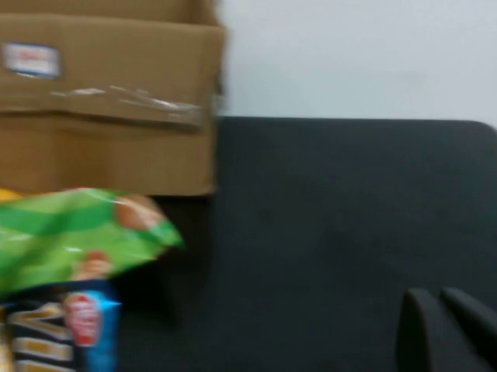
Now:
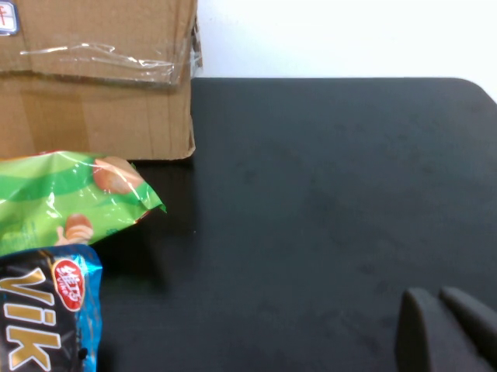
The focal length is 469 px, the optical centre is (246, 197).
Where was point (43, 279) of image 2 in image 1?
[58, 313]
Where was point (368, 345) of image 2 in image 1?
out of view
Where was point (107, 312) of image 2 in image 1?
[119, 348]
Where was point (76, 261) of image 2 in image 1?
[93, 296]
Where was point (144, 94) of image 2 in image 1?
[167, 134]
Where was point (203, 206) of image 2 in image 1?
[219, 244]
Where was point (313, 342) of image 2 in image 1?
out of view
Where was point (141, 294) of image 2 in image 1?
[153, 331]
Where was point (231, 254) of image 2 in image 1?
[243, 294]
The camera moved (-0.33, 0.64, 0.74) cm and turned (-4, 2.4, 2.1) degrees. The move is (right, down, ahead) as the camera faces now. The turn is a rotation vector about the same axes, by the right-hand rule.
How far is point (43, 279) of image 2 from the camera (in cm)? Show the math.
In image 1: (58, 313)
Lens distortion: small
With the camera's turn undone = (58, 313) rotated by (4, -2.4, -2.1) degrees = (42, 288)
Shift in y = 288 - 279 = 9 px, too small to triangulate
Depth ≈ 30.5 cm
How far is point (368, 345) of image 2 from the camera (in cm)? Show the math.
In image 1: out of view, so can't triangulate
Depth ≈ 32.2 cm
